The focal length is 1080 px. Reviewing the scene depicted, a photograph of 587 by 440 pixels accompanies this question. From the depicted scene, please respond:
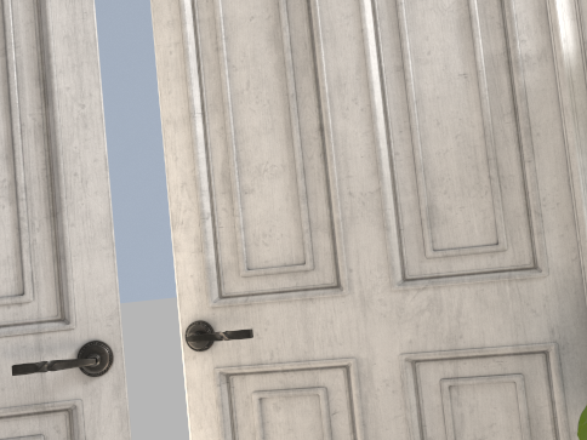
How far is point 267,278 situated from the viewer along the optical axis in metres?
2.79

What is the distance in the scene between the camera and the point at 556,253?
8.36ft

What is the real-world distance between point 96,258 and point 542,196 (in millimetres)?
1053

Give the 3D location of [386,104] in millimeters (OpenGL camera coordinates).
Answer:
(234, 290, -2693)

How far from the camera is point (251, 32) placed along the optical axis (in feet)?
9.22

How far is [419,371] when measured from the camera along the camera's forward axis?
2672mm

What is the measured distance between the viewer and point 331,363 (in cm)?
272

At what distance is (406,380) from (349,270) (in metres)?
0.30

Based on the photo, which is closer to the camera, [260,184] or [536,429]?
[536,429]

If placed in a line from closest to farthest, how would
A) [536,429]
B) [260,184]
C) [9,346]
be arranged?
[9,346] → [536,429] → [260,184]

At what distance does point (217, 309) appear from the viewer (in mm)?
2816

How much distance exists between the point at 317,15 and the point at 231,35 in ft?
0.82

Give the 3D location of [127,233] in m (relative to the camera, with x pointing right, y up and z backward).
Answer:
(-6.68, -0.52, -43.71)

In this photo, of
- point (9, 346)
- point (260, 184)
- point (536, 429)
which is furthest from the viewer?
point (260, 184)

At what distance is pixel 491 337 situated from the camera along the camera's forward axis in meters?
2.60

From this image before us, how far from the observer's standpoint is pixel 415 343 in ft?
8.71

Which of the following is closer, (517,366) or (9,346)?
(9,346)

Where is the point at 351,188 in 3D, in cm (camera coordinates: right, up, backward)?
(15, 8, -270)

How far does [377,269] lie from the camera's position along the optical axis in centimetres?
268

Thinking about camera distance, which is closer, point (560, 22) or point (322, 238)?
point (560, 22)

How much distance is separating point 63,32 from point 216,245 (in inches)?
27.8

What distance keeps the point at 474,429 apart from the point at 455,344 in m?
0.21

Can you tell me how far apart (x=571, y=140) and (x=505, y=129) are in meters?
0.17
